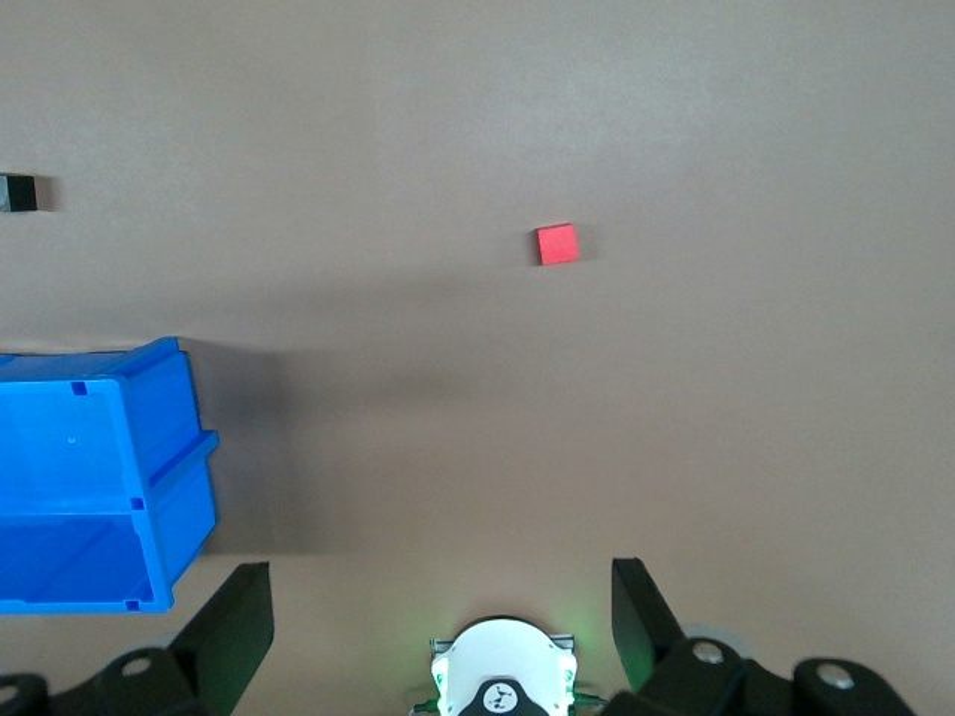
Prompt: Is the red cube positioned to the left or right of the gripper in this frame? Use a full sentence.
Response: The red cube lies to the gripper's right.

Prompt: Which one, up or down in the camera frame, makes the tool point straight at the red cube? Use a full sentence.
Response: To point right at the red cube, the image-frame shift for the gripper is up.

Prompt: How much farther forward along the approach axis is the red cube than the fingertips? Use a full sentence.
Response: Ignoring sideways offset, the red cube is ahead of the fingertips along the approach axis by 419 millimeters.

